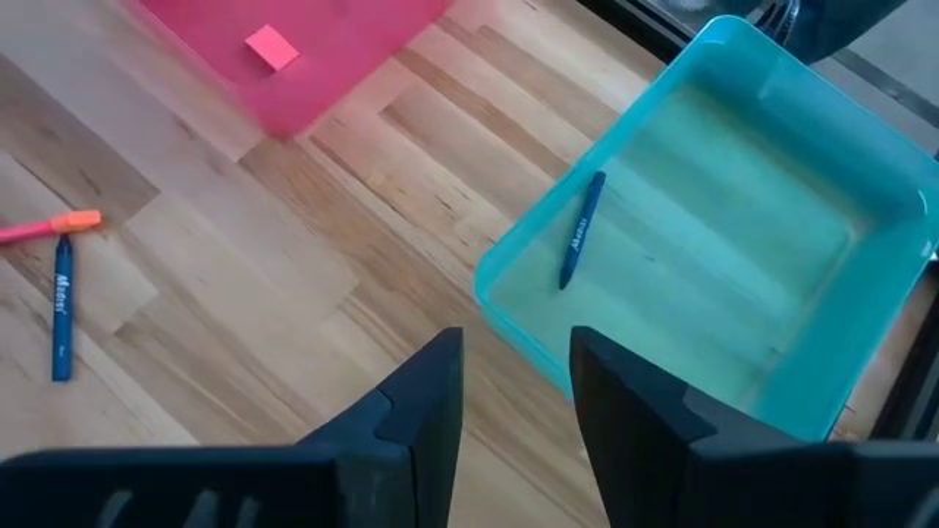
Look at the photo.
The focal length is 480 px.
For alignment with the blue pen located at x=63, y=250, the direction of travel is left.
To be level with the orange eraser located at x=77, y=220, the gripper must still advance one hundred eighty-four millimetres.
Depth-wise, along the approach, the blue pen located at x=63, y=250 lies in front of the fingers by one hundred seventy-three millimetres.
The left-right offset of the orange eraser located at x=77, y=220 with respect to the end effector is two hundred fifty-nine millimetres left.
